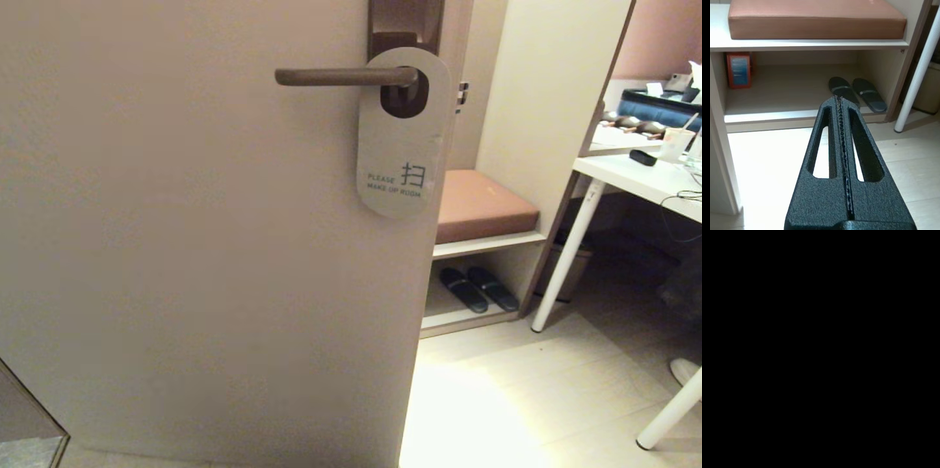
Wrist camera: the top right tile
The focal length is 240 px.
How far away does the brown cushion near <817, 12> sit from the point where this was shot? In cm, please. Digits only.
94.1
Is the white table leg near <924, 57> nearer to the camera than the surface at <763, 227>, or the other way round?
surface at <763, 227>
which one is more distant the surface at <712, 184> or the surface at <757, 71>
surface at <757, 71>
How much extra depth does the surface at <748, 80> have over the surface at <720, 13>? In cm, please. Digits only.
20.5
